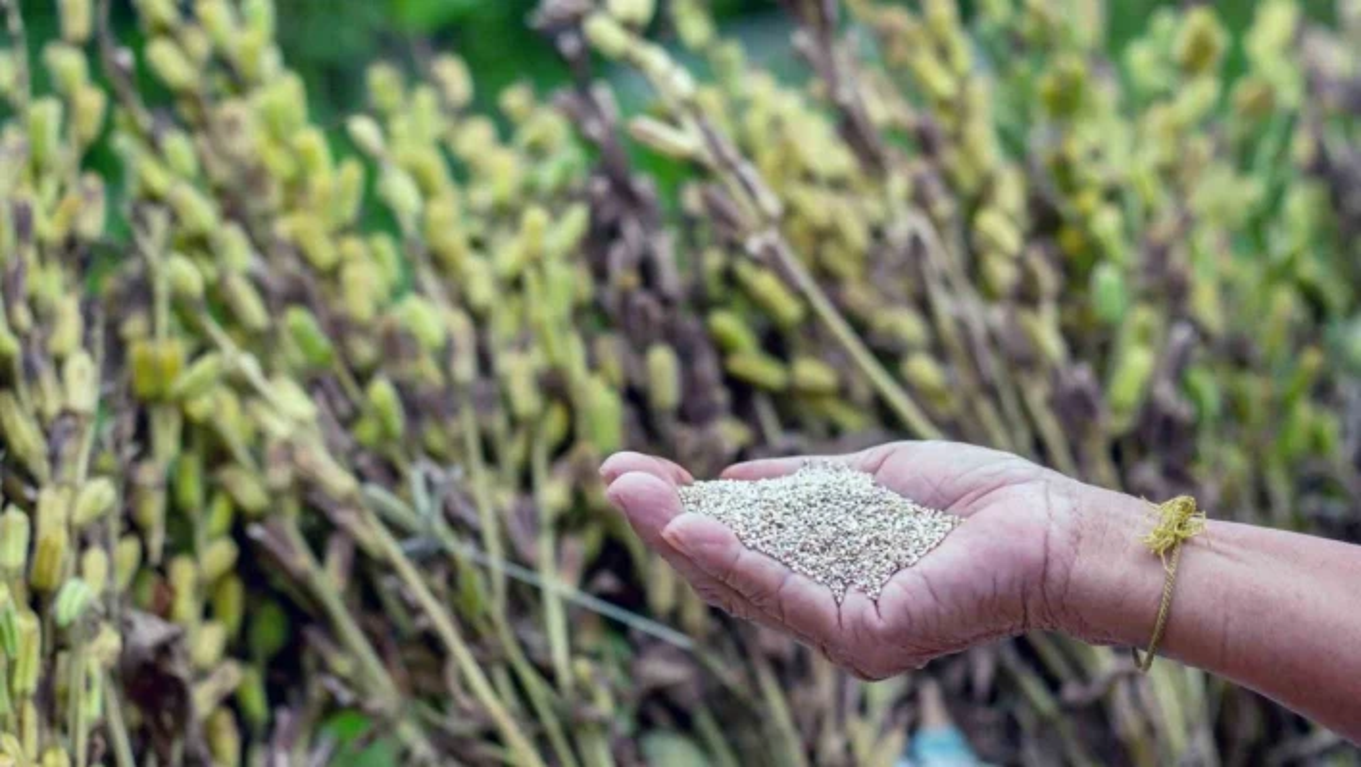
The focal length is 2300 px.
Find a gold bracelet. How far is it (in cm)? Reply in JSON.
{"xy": [1171, 554], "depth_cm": 76.5}
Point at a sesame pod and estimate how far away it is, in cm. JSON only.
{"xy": [25, 656], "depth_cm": 76.0}
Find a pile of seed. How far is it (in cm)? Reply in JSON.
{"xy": [825, 523], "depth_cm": 79.9}
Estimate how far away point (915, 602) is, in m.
0.758
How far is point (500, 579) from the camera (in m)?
0.920
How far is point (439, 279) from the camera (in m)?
1.019
